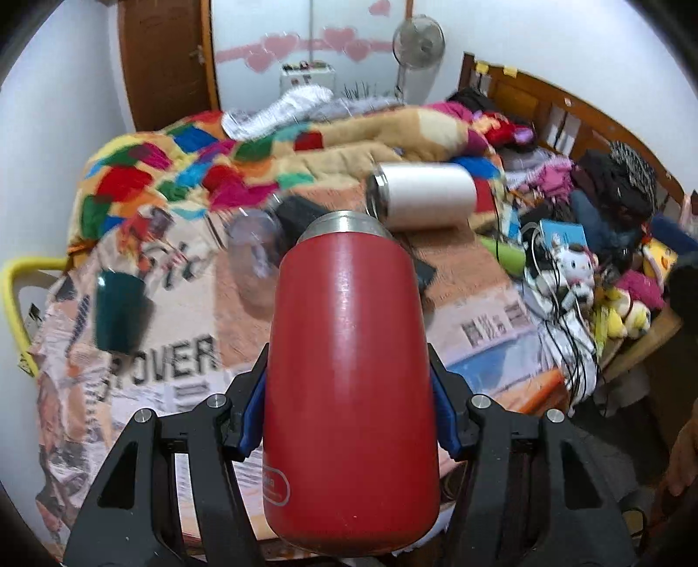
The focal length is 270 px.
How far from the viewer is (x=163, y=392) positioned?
213 mm

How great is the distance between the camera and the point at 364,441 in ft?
0.202

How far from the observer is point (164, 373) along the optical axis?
0.739 ft

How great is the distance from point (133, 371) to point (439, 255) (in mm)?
406

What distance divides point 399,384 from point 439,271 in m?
0.266

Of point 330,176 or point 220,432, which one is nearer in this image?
point 220,432

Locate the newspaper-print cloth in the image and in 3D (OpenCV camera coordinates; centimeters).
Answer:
(183,362), at (-17.6, 8.6, 23.5)

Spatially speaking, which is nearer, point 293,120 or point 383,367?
point 383,367

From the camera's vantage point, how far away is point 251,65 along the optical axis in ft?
4.478

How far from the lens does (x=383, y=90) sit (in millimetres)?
1801

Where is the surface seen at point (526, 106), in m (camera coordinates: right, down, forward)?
(0.870, -0.863, 0.894)

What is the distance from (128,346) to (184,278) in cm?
11.5

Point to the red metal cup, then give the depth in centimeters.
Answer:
(349, 384), 7.0 centimeters

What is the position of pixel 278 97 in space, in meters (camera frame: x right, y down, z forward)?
(-0.543, -1.393, 1.638)

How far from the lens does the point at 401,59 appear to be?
1.268 metres

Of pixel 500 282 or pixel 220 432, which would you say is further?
pixel 500 282

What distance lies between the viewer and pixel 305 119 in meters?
0.697

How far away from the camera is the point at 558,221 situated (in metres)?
0.662

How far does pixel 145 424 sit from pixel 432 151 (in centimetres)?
73.9
